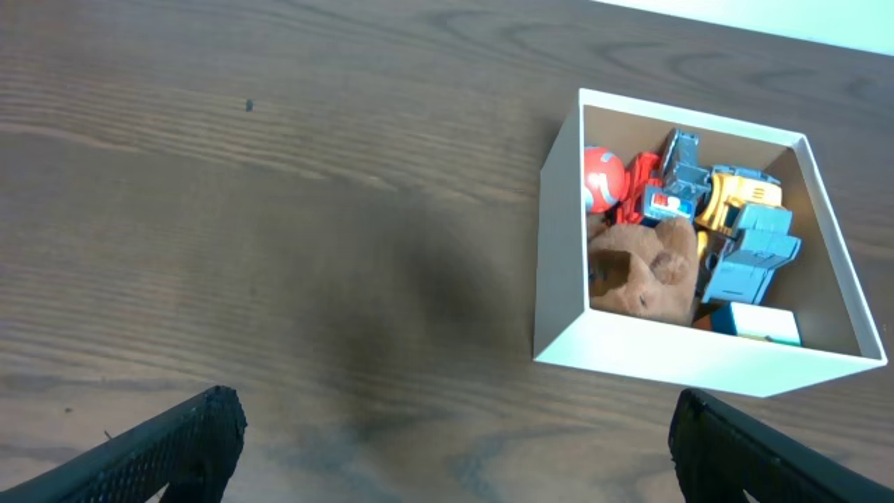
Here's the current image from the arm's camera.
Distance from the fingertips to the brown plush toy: 24.6 centimeters.
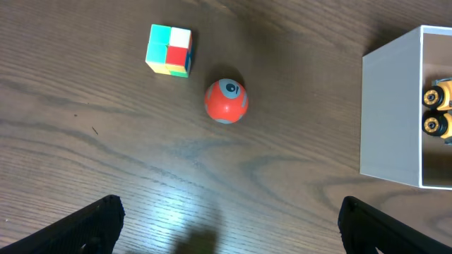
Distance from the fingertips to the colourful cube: 24.1 centimeters.
